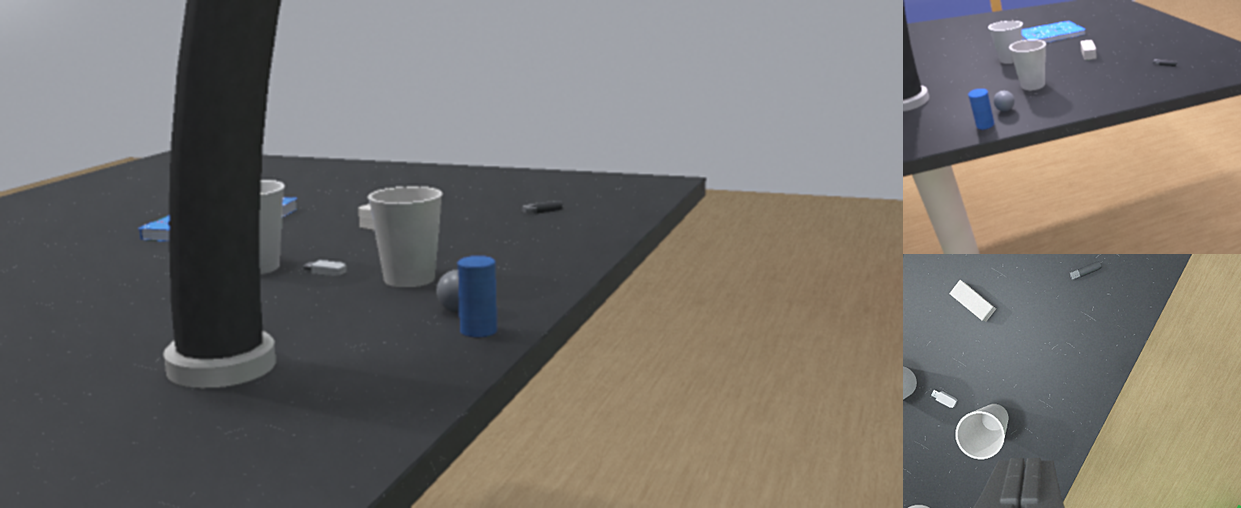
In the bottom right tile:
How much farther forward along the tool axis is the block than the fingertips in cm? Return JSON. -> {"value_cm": 36.2}
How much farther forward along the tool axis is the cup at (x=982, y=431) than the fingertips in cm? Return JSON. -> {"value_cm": 33.2}
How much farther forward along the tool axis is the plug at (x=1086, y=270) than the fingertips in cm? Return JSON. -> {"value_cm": 37.7}
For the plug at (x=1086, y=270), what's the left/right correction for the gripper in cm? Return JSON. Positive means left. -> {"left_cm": -7.4}
